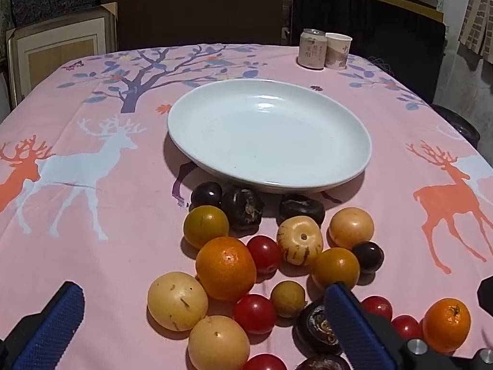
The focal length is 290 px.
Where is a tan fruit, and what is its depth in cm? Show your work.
Pixel: (299, 236)
Endpoints: (292, 217), (307, 265)
Apparent size = √((307 − 292)² + (265 − 217)²) = 50 px
Real size ≈ 4.0 cm
Distance from the camera = focal length × real size ÷ apparent size = 290 × 4.0 ÷ 50 = 23.2 cm
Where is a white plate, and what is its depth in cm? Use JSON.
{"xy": [267, 135], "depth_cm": 37.2}
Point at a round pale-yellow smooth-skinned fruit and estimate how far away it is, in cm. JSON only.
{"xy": [177, 299], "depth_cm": 18.5}
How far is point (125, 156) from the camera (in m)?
0.351
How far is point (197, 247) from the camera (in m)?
0.240
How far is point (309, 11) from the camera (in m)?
1.117
